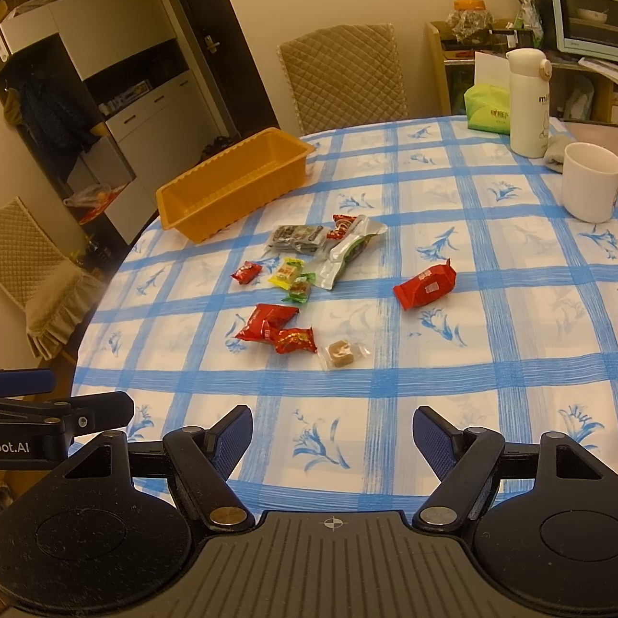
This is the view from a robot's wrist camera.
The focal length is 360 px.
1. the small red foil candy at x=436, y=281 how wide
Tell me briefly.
It measures about 1.2 inches.
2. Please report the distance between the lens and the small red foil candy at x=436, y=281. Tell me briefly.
13.5 inches from the camera.
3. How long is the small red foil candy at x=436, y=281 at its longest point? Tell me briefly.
2.5 inches.
